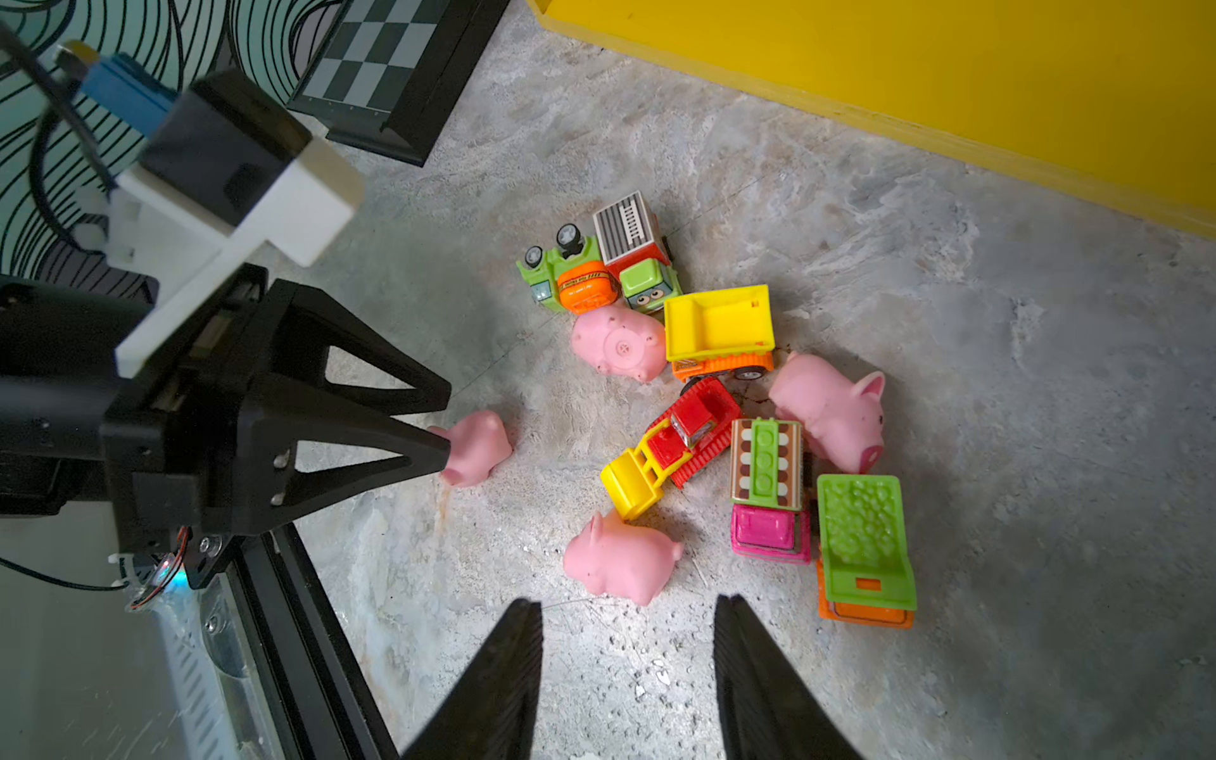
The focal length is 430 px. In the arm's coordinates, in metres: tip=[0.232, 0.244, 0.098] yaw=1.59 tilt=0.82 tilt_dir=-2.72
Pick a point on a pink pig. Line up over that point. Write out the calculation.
Pink pig: at (622, 558)
Going straight down, the gripper lands at: (709, 565)
Error right in the image ≈ -0.028 m
Error up in the image ≈ 0.004 m
Image right, in the arm's axes = (cos(yaw), sin(yaw)) = (cos(1.59), sin(1.59)) = (-0.019, 1.000)
Image up, in the arm's axes = (-sin(yaw), cos(yaw)) = (-1.000, -0.019)
Move = error right × image right + error up × image up = -0.028 × (-0.019, 1.000) + 0.004 × (-1.000, -0.019) = (-0.003, -0.028) m
Target = tip + move = (0.232, 0.244) + (-0.003, -0.028) = (0.229, 0.216) m
Length of the move = √((-0.003)² + (-0.028)²) = 0.028 m
Lined up to begin with (within 0.02 m)? 0.028 ≥ 0.02, so no
